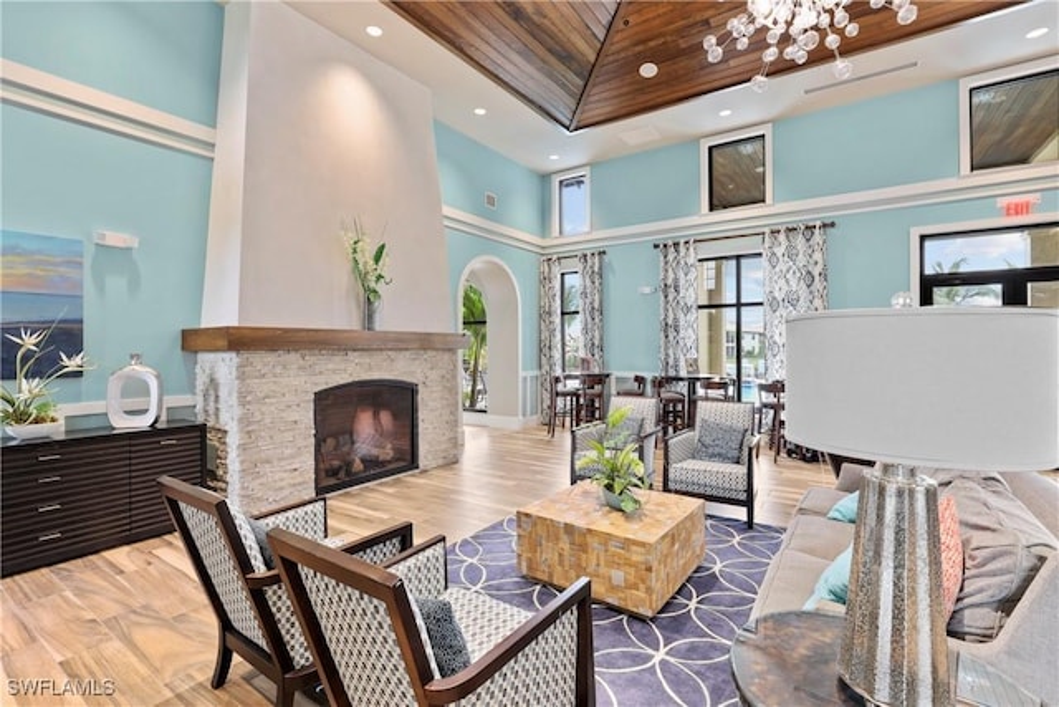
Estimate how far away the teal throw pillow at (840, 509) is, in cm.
274.5
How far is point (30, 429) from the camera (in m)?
3.341
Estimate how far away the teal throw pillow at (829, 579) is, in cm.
173.9
